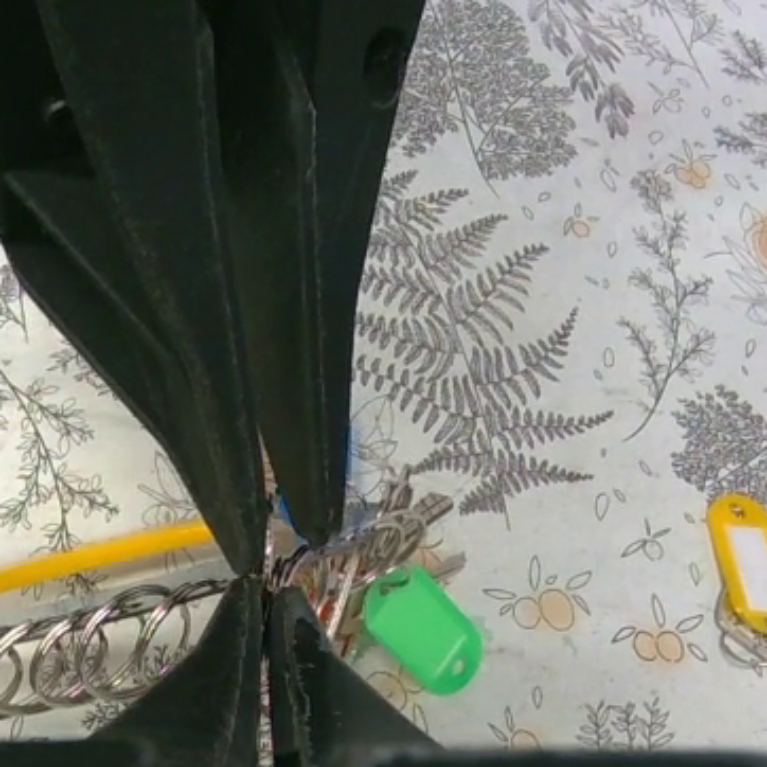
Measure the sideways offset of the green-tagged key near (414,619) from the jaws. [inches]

Around 1.5 inches to the right.

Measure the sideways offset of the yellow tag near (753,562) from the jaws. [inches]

Around 6.0 inches to the right.

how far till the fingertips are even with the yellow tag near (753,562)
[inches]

About 2.8 inches along the axis.

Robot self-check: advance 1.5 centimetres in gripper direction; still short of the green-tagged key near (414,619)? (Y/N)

Y

